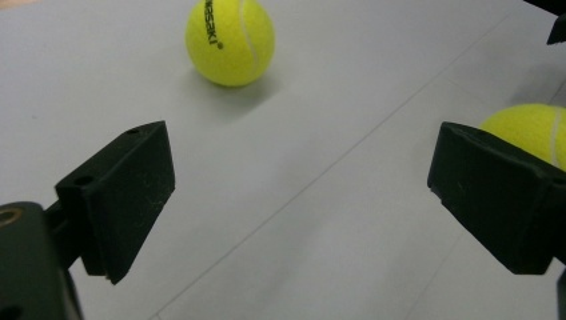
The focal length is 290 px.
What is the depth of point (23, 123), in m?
0.195
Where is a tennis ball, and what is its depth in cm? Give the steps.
Position in the image: (230, 34)
Opposite edges: (186, 43), (274, 43)
Apparent span = 274 - 186 = 88 px
Physical span ≈ 6.1 cm
Distance = focal length * physical span / apparent span = 290 * 6.1 / 88 = 20.1 cm
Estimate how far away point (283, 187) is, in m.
0.192
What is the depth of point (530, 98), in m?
0.283
